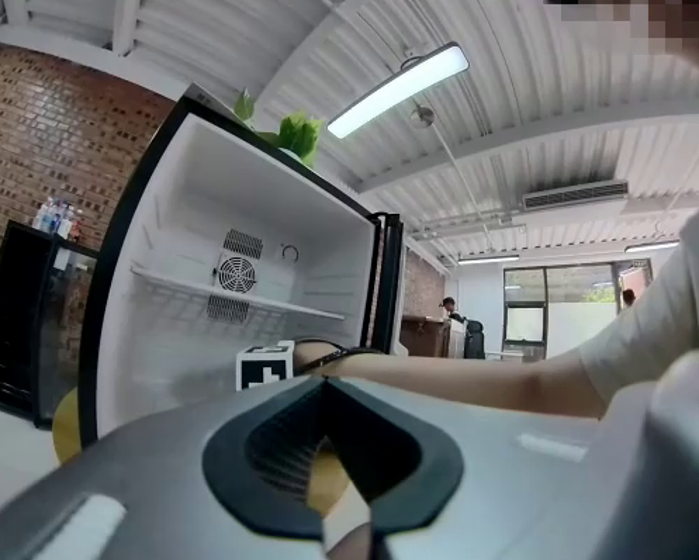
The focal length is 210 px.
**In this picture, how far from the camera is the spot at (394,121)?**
1825 millimeters

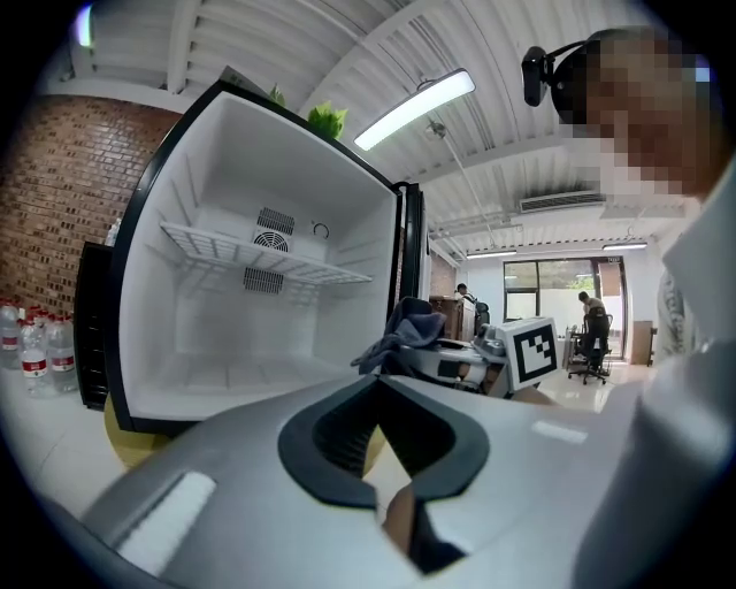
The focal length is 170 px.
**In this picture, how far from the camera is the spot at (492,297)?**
3714 millimeters

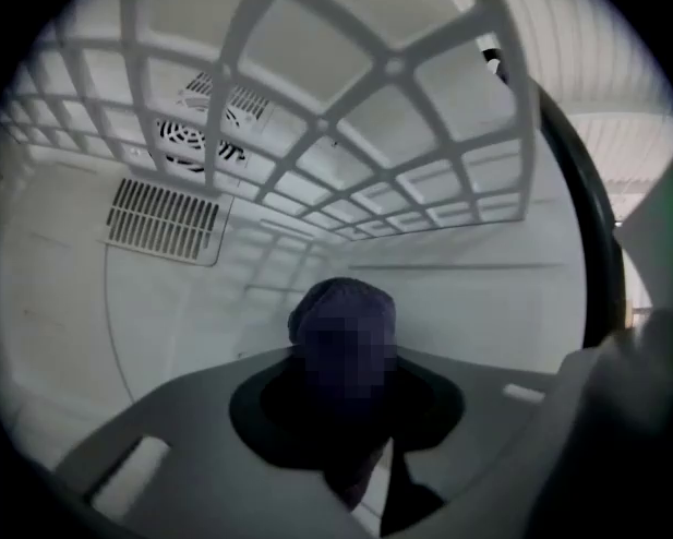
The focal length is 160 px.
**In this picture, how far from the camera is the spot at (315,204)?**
108 millimeters

